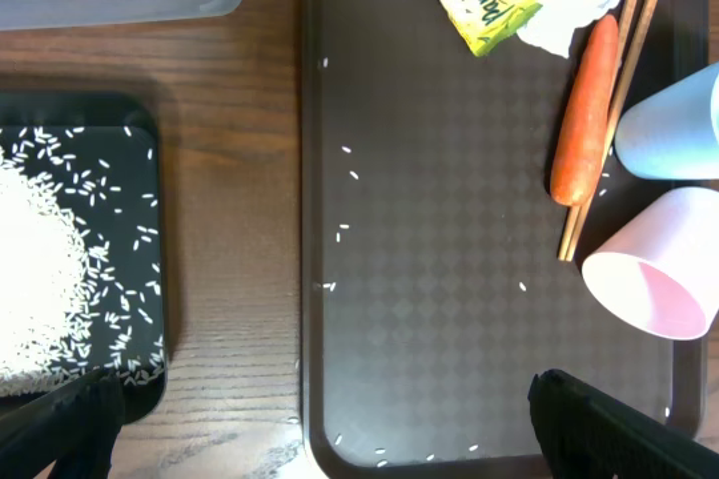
Query: Check whether the carrot at (577,164) sits less than 7 inches away from the jaw tips.
A. No
B. Yes
Result: A
Query: how far ahead along the gripper direction is the cup at (683,244)
A. 10.9 inches
B. 6.3 inches
C. 3.6 inches
Result: B
Query: Figure out whether the cup at (683,244) lies left or right of the hand.
A. right
B. left
Result: A
